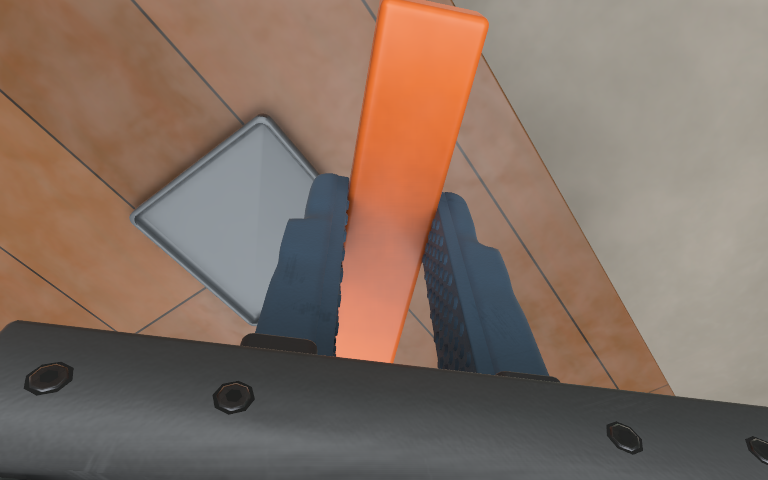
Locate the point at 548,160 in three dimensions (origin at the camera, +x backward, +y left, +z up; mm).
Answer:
(-1366, -465, 225)

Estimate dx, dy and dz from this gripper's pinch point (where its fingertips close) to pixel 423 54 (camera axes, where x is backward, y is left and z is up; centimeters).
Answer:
(3.8, -0.9, 3.5)

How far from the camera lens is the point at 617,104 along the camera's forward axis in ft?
4.212

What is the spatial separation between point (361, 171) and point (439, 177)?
0.070 ft

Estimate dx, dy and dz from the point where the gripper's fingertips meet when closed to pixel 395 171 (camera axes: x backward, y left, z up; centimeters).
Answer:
(2.1, -0.2, 0.9)

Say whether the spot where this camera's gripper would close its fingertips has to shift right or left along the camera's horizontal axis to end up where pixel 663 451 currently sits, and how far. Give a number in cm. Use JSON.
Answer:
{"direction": "right", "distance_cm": 3.6}

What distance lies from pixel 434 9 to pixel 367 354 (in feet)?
0.363

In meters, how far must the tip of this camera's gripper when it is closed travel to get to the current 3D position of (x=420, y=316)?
0.394

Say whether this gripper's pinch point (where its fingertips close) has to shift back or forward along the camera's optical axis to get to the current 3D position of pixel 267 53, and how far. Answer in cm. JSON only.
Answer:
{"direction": "forward", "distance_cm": 22.9}

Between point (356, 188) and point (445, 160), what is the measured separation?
0.025 metres

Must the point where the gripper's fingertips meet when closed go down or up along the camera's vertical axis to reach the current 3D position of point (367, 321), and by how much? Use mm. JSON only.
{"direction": "down", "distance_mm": 36}

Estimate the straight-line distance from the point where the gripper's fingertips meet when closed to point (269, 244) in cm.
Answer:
33.9

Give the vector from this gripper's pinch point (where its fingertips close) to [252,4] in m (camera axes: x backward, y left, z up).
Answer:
(-0.210, 0.099, 0.168)

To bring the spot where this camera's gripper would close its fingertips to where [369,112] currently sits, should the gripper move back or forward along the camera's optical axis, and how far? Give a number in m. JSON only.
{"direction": "back", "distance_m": 0.030}

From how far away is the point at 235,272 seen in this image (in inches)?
19.27

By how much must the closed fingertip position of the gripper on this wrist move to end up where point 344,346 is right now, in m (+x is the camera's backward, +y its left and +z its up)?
(-0.014, 0.014, -0.046)

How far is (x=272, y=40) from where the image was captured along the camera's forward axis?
37.7cm

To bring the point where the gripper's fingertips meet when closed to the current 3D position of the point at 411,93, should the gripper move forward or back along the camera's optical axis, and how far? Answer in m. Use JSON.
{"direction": "back", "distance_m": 0.033}

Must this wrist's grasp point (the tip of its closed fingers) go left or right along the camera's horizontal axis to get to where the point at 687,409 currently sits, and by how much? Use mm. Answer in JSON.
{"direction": "right", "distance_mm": 43}

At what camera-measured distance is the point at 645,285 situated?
1.618 m
